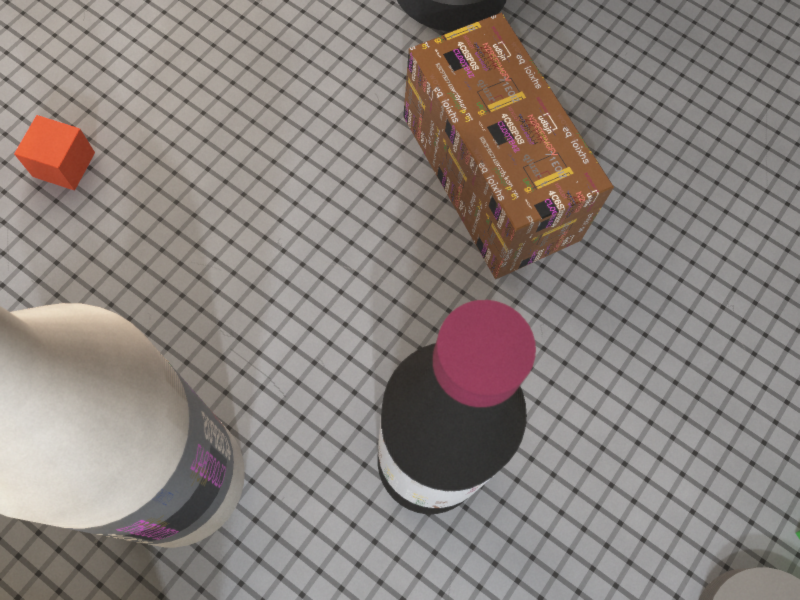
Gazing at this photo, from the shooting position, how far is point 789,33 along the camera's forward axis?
57.1cm

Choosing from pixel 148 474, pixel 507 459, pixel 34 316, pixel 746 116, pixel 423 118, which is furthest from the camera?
pixel 746 116

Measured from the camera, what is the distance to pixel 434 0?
52.9cm

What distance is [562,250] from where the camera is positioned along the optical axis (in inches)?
19.88

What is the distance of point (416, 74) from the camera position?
1.547 ft

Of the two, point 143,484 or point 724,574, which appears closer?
point 143,484

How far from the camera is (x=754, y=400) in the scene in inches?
18.75

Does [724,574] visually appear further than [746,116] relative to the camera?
No

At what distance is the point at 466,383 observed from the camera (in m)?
0.235

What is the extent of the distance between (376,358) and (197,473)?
0.162m

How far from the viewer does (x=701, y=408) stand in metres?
0.473

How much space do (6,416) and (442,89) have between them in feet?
1.022

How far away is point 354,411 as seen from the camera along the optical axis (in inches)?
18.28

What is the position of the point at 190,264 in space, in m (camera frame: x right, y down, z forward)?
(-0.130, -0.022, 0.492)

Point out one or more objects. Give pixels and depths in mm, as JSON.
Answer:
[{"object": "block", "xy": [55, 152], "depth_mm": 481}]

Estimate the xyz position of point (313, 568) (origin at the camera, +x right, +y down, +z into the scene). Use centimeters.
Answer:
(-4.7, 14.7, 43.4)

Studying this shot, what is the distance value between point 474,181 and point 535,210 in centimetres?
4.4

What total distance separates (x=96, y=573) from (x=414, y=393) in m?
0.244
